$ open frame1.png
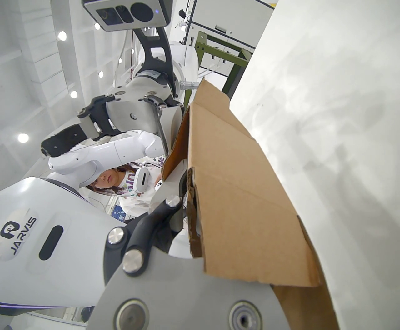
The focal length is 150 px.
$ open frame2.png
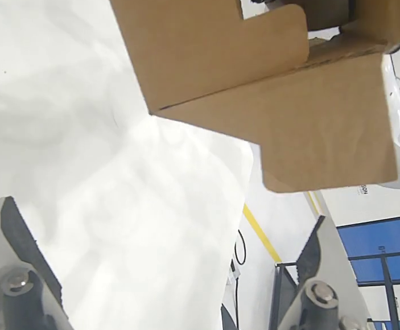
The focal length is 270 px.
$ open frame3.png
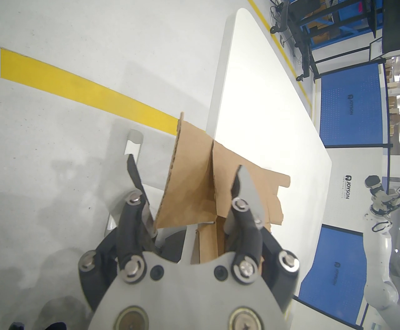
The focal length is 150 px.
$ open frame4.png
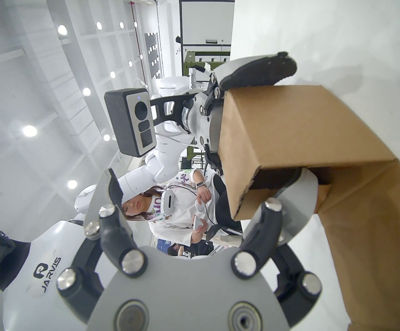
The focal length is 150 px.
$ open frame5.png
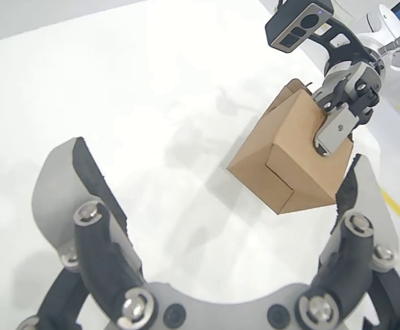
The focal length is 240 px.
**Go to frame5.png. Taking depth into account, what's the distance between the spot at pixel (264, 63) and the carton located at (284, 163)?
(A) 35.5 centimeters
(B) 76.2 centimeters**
A

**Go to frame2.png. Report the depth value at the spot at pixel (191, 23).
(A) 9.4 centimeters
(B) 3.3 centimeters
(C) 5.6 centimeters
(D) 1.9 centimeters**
A

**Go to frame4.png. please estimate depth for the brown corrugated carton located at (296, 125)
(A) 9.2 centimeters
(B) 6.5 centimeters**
A

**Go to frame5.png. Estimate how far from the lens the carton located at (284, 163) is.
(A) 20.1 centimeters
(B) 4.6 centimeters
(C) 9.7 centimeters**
A

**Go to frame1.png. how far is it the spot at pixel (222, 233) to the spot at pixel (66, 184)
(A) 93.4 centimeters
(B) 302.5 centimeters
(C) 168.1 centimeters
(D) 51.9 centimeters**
D

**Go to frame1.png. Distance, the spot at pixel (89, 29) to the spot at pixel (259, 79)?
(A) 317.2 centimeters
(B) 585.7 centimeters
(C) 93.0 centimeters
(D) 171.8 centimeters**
B

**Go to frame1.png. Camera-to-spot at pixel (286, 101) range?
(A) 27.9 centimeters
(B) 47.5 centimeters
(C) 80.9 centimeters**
A

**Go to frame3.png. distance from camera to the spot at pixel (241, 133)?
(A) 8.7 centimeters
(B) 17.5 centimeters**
B

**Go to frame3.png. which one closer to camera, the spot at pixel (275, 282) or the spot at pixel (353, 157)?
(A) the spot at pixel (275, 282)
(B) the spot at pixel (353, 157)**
A

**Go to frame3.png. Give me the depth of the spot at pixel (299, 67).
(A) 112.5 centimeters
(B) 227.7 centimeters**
B

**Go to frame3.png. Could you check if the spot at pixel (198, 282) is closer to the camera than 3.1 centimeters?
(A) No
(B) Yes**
A

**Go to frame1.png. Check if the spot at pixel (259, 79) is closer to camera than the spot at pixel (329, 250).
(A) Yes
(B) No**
B

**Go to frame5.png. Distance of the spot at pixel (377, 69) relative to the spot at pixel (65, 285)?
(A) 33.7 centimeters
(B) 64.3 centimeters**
A

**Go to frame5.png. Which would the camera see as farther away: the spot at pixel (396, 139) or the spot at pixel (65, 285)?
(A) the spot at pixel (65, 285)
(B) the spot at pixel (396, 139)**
B

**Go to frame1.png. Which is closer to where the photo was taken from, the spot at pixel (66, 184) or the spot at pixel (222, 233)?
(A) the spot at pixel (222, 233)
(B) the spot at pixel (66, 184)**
A

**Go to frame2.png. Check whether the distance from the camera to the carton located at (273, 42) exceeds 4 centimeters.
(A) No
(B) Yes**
B

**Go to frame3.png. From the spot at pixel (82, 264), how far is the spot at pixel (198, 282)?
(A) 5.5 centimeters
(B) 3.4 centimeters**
A

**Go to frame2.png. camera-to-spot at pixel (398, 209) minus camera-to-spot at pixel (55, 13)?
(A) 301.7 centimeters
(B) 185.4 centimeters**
A

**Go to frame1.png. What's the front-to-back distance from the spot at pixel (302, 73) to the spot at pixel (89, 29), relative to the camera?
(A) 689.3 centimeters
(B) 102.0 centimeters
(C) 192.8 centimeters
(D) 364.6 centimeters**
D

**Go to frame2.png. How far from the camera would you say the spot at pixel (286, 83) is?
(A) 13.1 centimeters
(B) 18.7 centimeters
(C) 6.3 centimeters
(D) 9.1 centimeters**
D

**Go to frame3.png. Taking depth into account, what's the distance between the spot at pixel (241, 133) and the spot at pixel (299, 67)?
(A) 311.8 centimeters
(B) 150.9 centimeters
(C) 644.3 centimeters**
A

